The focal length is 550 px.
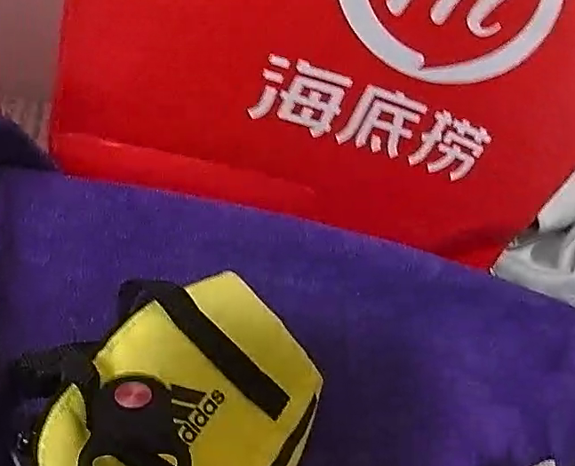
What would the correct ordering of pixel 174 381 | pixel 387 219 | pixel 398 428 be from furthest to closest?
pixel 387 219
pixel 398 428
pixel 174 381

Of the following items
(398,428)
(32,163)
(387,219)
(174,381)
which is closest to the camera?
(174,381)

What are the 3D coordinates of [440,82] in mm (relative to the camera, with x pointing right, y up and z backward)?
(57, 57, -190)

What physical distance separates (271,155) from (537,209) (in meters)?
0.14

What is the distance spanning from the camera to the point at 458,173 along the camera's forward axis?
0.733 feet

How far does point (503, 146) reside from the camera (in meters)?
0.22

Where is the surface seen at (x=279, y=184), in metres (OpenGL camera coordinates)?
(-0.003, 0.019, -0.216)

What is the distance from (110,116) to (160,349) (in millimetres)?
84

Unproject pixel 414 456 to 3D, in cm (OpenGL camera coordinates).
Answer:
(5.7, -8.8, -21.1)

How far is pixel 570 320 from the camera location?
11.42 inches

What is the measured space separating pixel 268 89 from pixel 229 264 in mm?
68

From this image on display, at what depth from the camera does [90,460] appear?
120 millimetres

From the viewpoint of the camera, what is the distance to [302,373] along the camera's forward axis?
19.1 cm

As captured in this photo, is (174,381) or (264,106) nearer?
(174,381)

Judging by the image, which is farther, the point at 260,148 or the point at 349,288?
the point at 349,288

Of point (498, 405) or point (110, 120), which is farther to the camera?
point (498, 405)

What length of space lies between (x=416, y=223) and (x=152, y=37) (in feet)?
0.45

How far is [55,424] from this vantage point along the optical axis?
0.422 ft

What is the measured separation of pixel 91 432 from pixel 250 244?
103mm

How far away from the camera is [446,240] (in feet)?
0.83

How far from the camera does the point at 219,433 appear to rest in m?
0.16

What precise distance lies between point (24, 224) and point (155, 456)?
95 mm

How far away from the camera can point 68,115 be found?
181 mm
